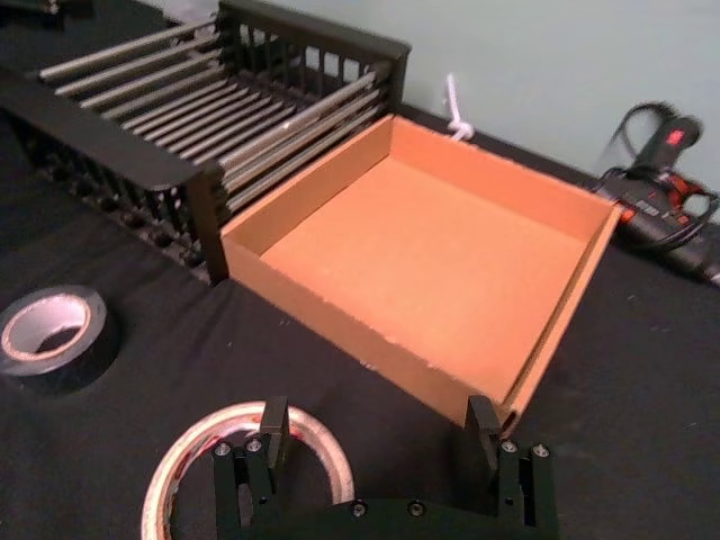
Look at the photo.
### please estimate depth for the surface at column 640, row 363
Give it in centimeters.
26.9

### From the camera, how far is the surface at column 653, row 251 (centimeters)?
32.3

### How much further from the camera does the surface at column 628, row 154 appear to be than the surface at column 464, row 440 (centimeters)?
16.2

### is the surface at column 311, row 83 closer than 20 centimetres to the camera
no

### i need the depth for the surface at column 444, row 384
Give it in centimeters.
22.0

